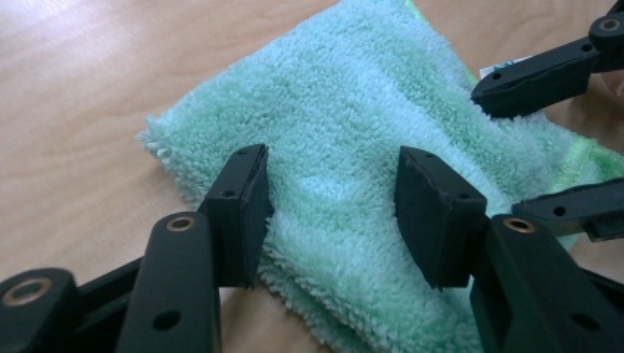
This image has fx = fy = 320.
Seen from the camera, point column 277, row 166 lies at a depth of 0.099 m.
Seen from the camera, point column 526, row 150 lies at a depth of 0.111 m.
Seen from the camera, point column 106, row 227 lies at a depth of 0.103 m.
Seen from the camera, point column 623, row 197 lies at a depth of 0.088 m.
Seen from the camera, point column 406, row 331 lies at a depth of 0.079 m.
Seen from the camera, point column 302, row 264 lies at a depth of 0.085 m.
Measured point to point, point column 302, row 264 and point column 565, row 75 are 0.119 m apart.
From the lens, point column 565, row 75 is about 0.118 m away.
